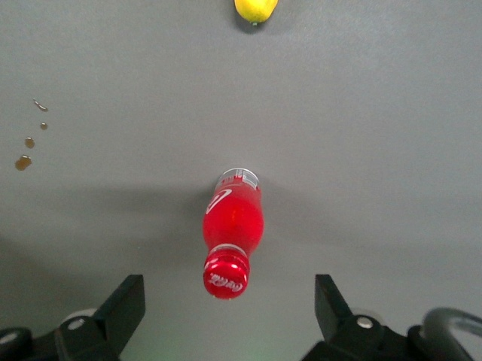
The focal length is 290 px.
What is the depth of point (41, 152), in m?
0.339
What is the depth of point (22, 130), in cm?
33.2
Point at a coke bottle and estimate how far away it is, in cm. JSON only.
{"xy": [233, 223], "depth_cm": 21.1}
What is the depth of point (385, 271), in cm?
37.9
